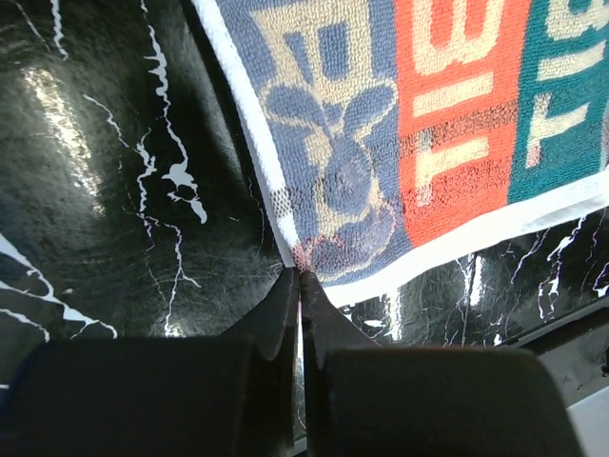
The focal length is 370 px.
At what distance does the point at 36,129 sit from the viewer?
11.5 centimetres

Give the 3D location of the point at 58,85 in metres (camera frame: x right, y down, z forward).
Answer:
(-0.075, -0.045, 0.111)

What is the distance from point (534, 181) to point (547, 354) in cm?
20.9

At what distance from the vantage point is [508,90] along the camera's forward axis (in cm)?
15.5

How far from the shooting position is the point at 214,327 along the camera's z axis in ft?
0.581

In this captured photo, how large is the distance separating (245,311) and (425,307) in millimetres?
113

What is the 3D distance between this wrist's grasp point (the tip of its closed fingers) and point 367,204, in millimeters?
41

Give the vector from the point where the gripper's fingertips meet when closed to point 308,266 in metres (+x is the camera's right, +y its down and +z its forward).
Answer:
(0.003, -0.006, 0.001)

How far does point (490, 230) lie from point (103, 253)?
182 mm

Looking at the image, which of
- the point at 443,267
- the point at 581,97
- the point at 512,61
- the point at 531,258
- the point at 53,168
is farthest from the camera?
the point at 531,258

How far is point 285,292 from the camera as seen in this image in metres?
0.114

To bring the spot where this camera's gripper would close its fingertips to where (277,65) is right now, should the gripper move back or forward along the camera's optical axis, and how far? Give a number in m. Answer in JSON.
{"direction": "back", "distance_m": 0.030}

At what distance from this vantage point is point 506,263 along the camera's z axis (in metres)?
0.234

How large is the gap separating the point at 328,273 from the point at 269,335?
78 mm

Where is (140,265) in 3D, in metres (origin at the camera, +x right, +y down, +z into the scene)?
(-0.067, 0.013, 0.149)

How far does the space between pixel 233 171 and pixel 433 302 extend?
15.0 cm

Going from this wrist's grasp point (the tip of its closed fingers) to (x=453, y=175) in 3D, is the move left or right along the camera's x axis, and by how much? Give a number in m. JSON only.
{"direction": "right", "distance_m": 0.068}

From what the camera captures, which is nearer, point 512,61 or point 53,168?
point 53,168

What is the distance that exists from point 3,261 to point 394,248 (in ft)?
0.503

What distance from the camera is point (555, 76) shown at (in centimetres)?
16.0

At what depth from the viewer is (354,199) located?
0.149 metres

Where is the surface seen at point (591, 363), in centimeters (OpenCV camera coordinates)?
(27.6, 12.7, 35.5)

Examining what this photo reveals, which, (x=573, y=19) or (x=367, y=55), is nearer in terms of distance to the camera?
(x=367, y=55)

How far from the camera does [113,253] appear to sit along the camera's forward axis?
0.467 ft

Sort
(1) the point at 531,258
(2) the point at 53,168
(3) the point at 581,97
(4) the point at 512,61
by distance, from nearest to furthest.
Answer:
(2) the point at 53,168 < (4) the point at 512,61 < (3) the point at 581,97 < (1) the point at 531,258

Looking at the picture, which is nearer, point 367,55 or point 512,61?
point 367,55

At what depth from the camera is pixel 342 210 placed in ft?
0.485
